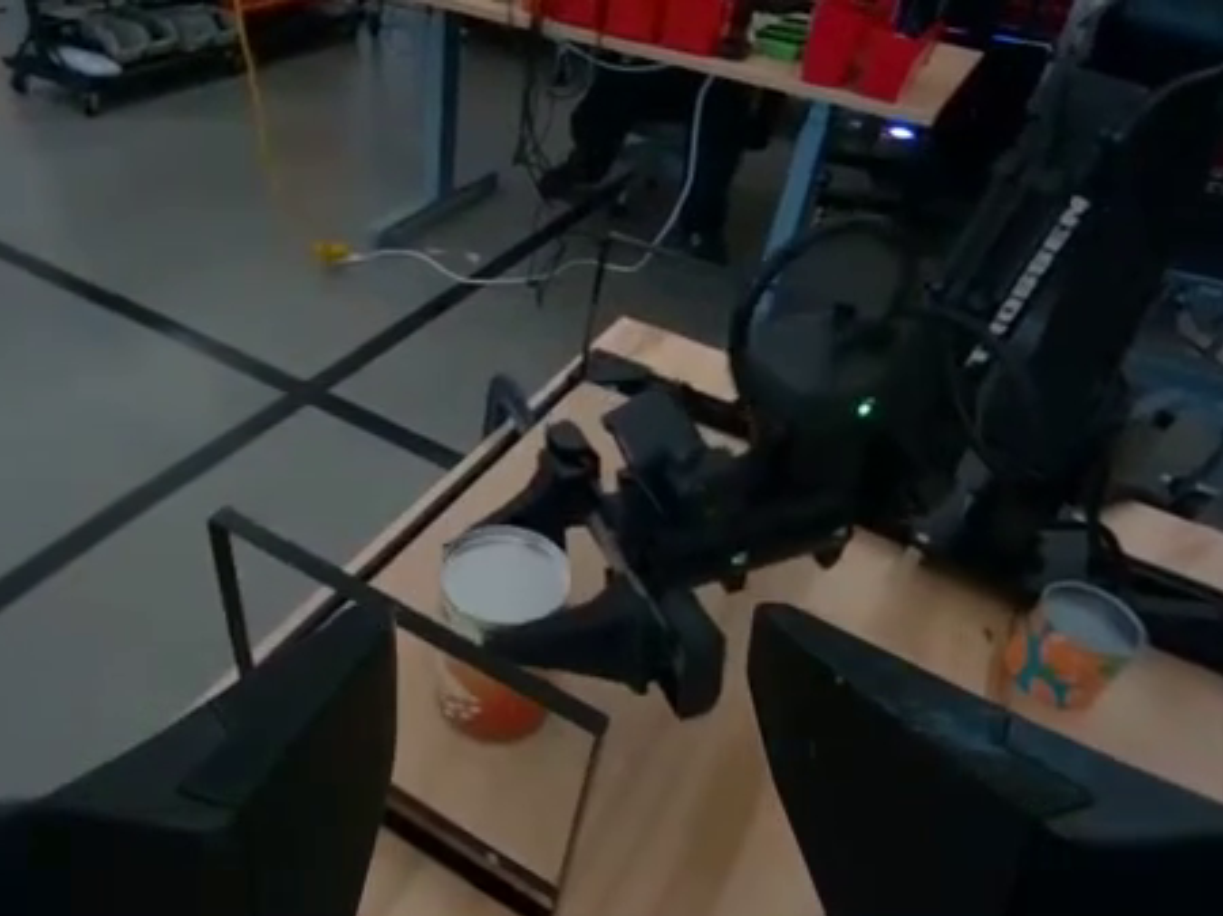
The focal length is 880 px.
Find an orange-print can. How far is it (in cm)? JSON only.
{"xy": [1077, 642], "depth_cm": 56.6}
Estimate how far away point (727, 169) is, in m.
2.822
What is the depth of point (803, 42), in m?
2.122
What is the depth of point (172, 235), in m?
2.824
